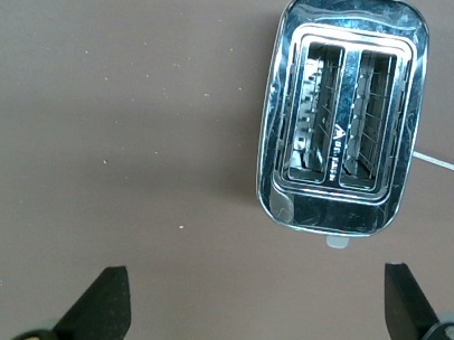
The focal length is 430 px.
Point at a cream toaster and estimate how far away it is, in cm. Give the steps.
Pixel: (346, 125)
Edges: (266, 104), (414, 129)
Size in pixels = √((414 − 266)² + (129 − 104)²) = 150 px
True size ≈ 15.1 cm
Distance = focal length × true size ÷ size in pixels = 430 × 15.1 ÷ 150 = 43.3 cm
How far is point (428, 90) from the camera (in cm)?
60.6
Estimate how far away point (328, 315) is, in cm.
63.8
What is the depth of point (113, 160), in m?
0.611
